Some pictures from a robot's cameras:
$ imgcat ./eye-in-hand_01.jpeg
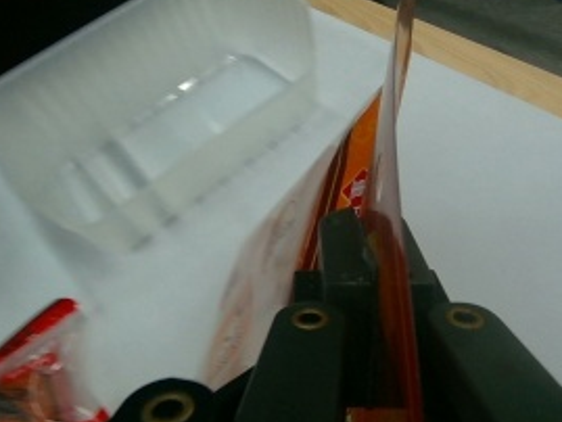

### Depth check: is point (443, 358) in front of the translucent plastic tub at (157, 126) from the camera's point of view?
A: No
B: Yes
B

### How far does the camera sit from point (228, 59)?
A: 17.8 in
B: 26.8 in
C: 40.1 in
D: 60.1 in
A

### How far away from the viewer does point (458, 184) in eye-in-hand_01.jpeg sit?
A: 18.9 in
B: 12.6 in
B

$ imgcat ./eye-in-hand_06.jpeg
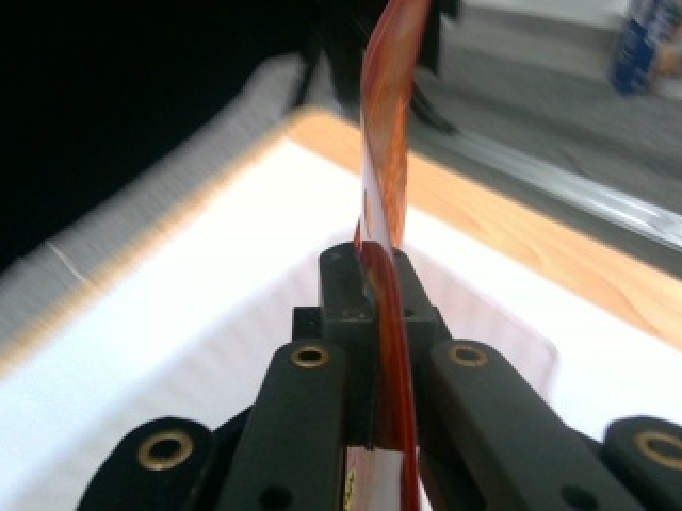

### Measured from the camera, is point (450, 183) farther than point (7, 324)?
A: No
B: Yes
A

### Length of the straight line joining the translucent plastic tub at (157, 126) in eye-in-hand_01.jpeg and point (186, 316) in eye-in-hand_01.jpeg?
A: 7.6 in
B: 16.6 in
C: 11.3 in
A

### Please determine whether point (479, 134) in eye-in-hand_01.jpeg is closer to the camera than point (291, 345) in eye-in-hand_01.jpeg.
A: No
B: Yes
A

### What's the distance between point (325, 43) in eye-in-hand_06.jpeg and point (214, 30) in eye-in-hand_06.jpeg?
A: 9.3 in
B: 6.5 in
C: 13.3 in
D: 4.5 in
C

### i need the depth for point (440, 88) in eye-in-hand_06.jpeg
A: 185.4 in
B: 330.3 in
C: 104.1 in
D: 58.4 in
D

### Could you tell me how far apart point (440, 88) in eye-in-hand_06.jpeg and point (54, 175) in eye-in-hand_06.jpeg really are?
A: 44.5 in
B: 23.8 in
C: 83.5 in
A

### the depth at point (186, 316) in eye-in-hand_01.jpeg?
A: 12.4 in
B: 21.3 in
A

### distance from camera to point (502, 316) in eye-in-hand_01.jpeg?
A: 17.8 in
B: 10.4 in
B

